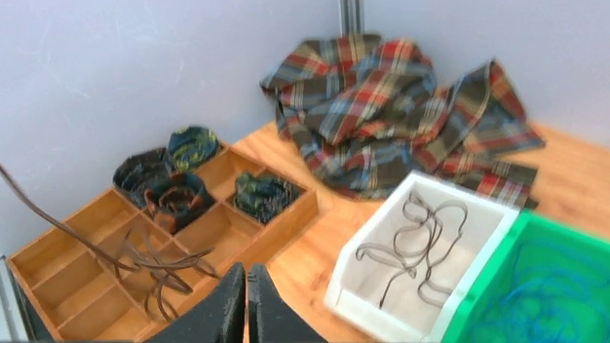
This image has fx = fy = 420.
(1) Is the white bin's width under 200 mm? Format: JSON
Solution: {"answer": true}
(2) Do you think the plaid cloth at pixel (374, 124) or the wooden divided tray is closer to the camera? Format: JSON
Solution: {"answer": "wooden divided tray"}
